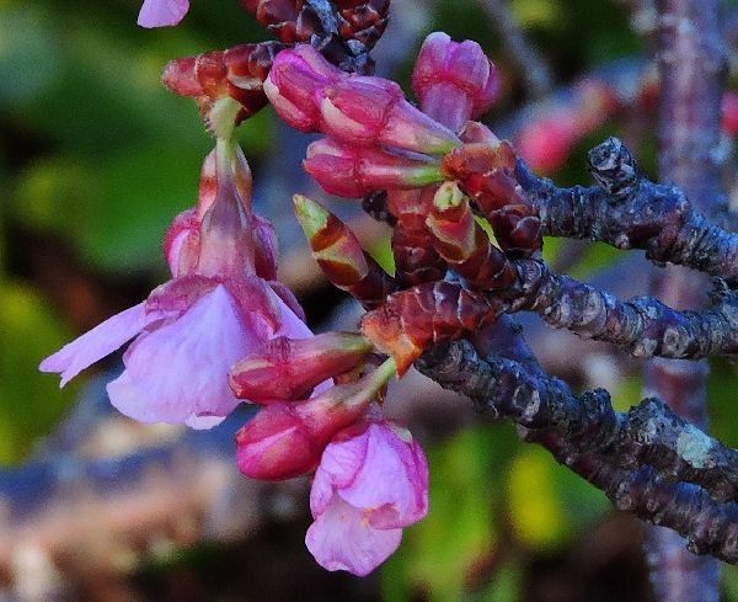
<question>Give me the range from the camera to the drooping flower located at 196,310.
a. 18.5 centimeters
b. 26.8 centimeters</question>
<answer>a</answer>
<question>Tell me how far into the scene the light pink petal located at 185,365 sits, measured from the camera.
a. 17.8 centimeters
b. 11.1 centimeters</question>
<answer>a</answer>
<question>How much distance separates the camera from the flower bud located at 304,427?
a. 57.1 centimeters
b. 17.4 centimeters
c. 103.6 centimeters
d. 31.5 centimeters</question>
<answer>b</answer>
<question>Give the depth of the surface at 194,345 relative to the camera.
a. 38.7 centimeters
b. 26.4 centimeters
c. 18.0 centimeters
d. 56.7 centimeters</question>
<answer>c</answer>
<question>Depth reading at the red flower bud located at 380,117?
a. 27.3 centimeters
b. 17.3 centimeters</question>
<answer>b</answer>
